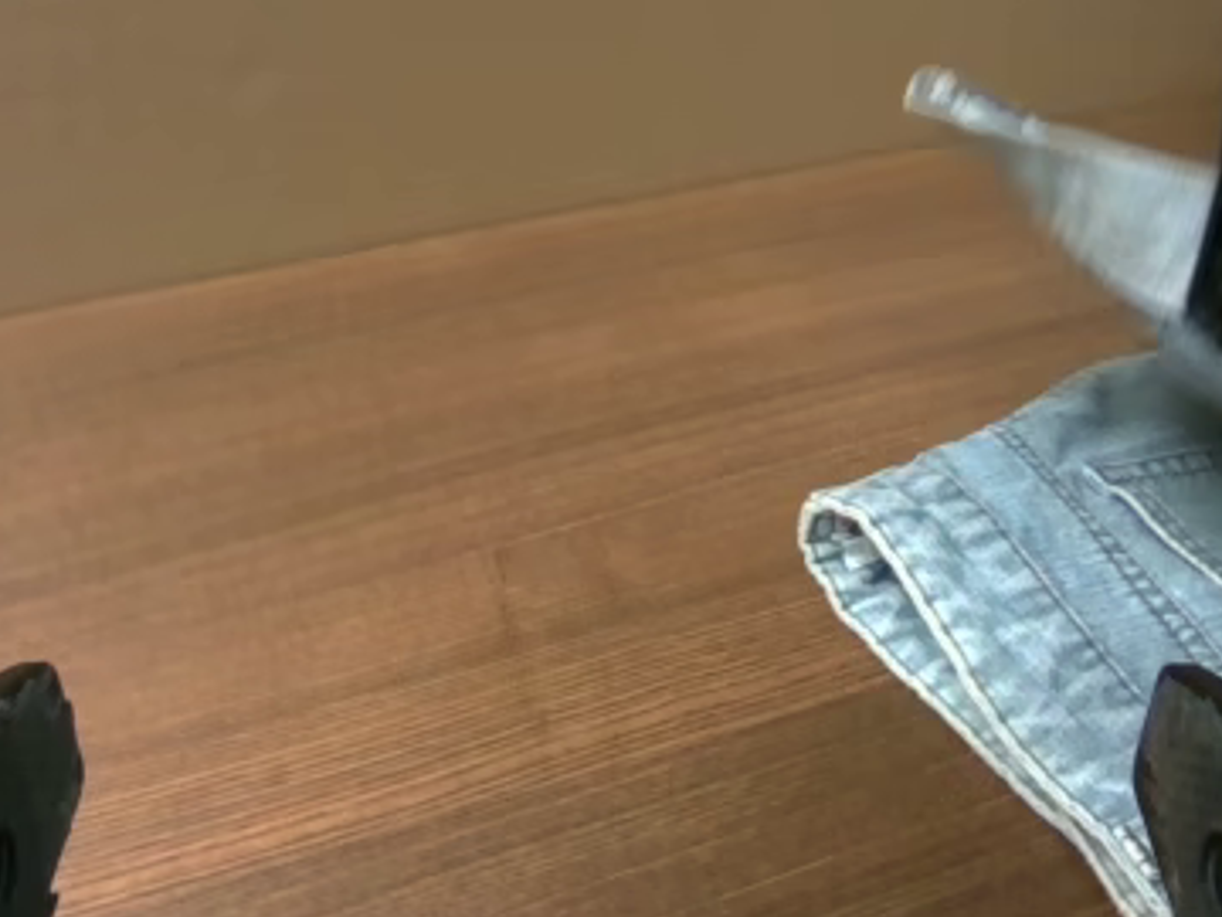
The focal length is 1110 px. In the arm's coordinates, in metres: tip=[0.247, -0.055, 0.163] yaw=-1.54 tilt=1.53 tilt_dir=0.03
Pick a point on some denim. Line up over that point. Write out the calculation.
Denim: at (1108, 541)
Where the gripper would land: below the picture
Offset right in the picture ≈ 0.153 m
Offset up in the picture ≈ 0.221 m
Picture right, in the arm's axes = (cos(yaw), sin(yaw)) = (cos(-1.54), sin(-1.54)) = (0.031, -1.000)
Picture up, in the arm's axes = (-sin(yaw), cos(yaw)) = (1.000, 0.031)
Move = offset right · picture right + offset up · picture up = 0.153 · (0.031, -1.000) + 0.221 · (1.000, 0.031) = (0.226, -0.146) m
Target = tip + move = (0.247, -0.055) + (0.226, -0.146) = (0.473, -0.201) m
Length of the move = √(0.226² + (-0.146)²) = 0.269 m
Lined up before moving (within 0.02 m)? 0.269 ≥ 0.02, so no
